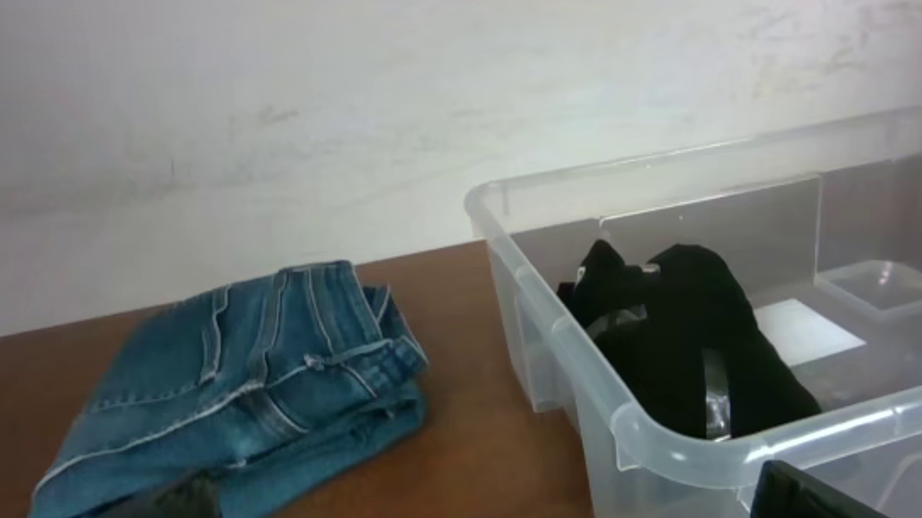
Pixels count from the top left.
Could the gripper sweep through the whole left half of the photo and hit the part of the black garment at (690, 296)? no
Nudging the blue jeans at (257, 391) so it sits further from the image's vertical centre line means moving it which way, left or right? left
